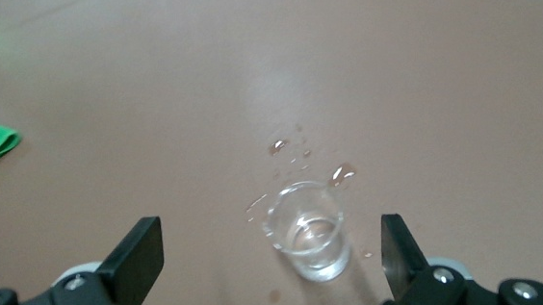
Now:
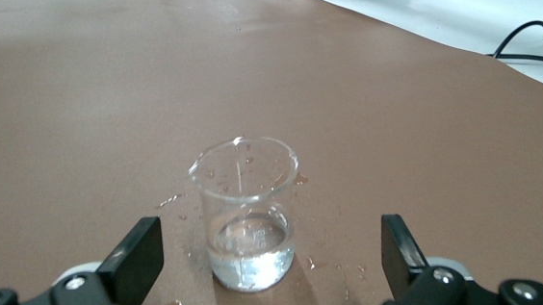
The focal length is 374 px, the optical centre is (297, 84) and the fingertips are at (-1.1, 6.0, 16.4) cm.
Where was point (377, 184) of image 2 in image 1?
[416, 168]
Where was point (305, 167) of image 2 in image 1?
[354, 155]
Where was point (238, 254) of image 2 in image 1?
[306, 253]
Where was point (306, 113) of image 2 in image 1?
[350, 87]
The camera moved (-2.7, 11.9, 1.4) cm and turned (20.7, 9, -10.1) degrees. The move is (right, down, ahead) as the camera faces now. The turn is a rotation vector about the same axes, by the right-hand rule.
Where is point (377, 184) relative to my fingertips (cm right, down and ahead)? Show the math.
Match in image 1: (416, 168)
Lens distortion: small
Corrected for the turn = (416, 168) rotated by (-20.7, -9, 10.1) degrees = (337, 342)
Shift in y = 342 - 184 = 158 px
Pixels from centre = 342 - 84 = 258 px
Depth = (focal length * move down - pixels from centre * move ahead) / shift = (374 * 11.9 - 258 * 1.4) / 158 = (4450.6 - 361.2) / 158 = 4089.4 / 158 = 25.9 cm
Right of the camera = (x - centre x) * depth / focal length = (377 - 297) * 25.9 / 374 = 5.5 cm
Down from the camera = (y - centre y) * depth / focal length = (184 - 84) * 25.9 / 374 = 6.9 cm
From the fingertips = (right, down, depth) - fingertips = (5.5, 6.9, 25.9) - (-1.1, 6.0, 16.4) = (6.6, 0.9, 9.5) cm
Is that point where the fingertips would close? no
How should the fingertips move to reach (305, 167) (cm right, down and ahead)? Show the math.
Match in image 1: (354, 155)
Lens distortion: small
Corrected for the turn = (354, 155) rotated by (-20.7, -9, 10.1) degrees = (270, 316)
Shift in y = 316 - 167 = 149 px
Pixels from centre = 316 - 84 = 232 px
Depth = (focal length * move down - pixels from centre * move ahead) / shift = (374 * 11.9 - 232 * 1.4) / 149 = (4450.6 - 324.8) / 149 = 4125.8 / 149 = 27.7 cm
Right of the camera = (x - centre x) * depth / focal length = (305 - 297) * 27.7 / 374 = 0.6 cm
Down from the camera = (y - centre y) * depth / focal length = (167 - 84) * 27.7 / 374 = 6.1 cm
From the fingertips = (right, down, depth) - fingertips = (0.6, 6.1, 27.7) - (-1.1, 6.0, 16.4) = (1.7, 0.1, 11.3) cm
Is that point where the fingertips would close? no
